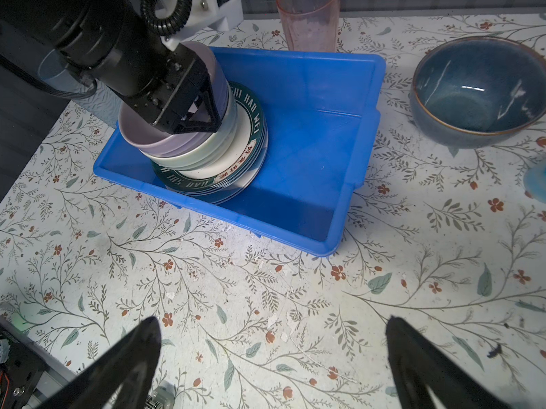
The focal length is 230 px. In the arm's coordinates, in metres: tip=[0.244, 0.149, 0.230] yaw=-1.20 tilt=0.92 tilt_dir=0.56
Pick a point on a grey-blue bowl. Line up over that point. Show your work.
Grey-blue bowl: pixel (484, 89)
Going straight down, the gripper lands at: (313, 316)
Gap right in the picture ≈ 0.257 m
Gap up in the picture ≈ 0.266 m
Picture right, in the arm's axes = (cos(yaw), sin(yaw)) = (cos(-1.20), sin(-1.20)) = (0.362, -0.932)
Picture up, in the arm's axes = (-sin(yaw), cos(yaw)) = (0.932, 0.362)
Move = gap right * picture right + gap up * picture up = 0.257 * (0.362, -0.932) + 0.266 * (0.932, 0.362) = (0.341, -0.143) m
Target = tip + move = (0.244, 0.149) + (0.341, -0.143) = (0.585, 0.006) m
Length of the move = sqrt(0.341^2 + (-0.143)^2) = 0.370 m
Lined up before the move (within 0.02 m)? 0.370 >= 0.02, so no
